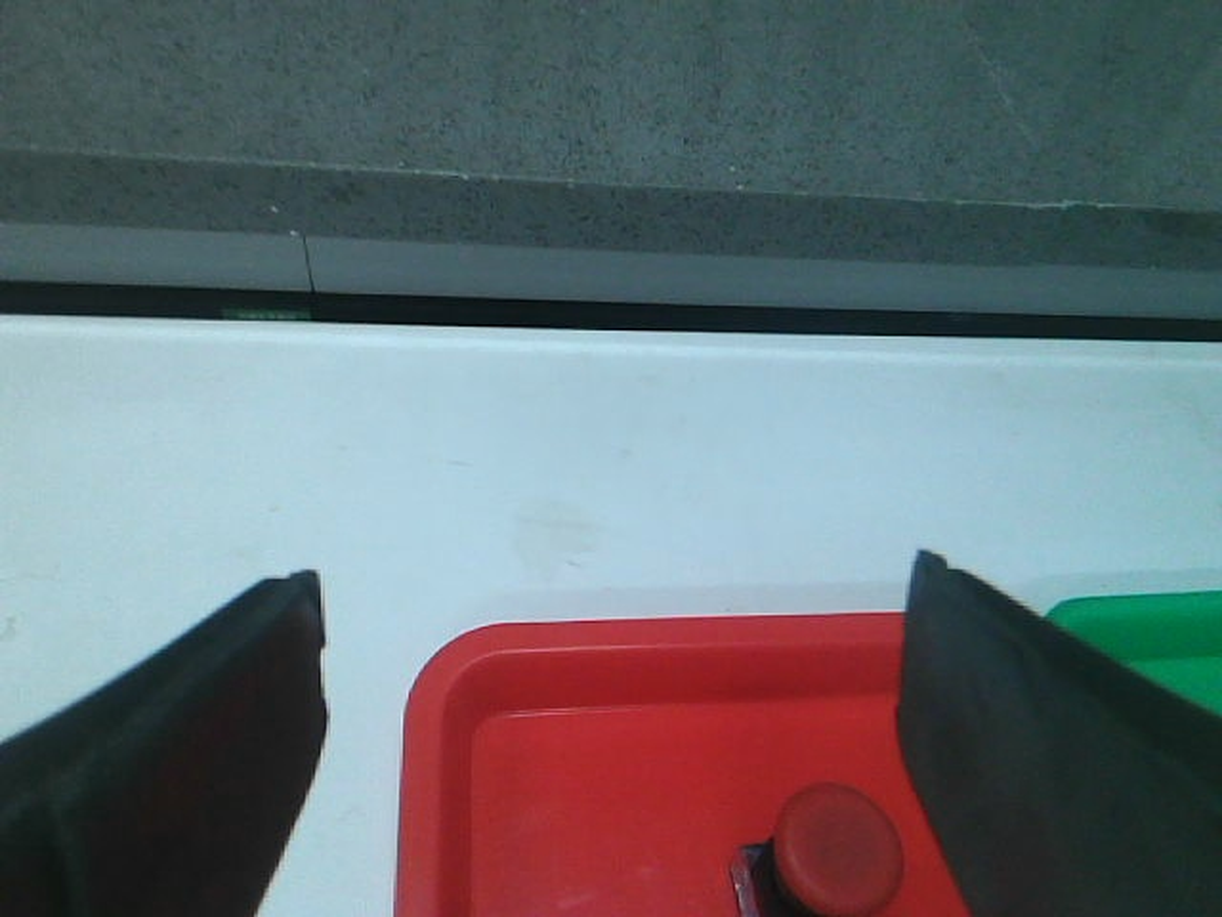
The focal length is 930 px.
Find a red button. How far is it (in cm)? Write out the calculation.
Position in the image: (837, 849)
Edges: (774, 850), (902, 850)
Apparent span = 902 − 774 = 128 px
Physical span ≈ 3.8 cm
Distance = focal length × physical span / apparent span = 930 × 3.8 / 128 = 27.6 cm
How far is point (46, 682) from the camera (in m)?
0.363
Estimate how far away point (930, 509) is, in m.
0.467
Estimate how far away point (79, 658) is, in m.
0.371
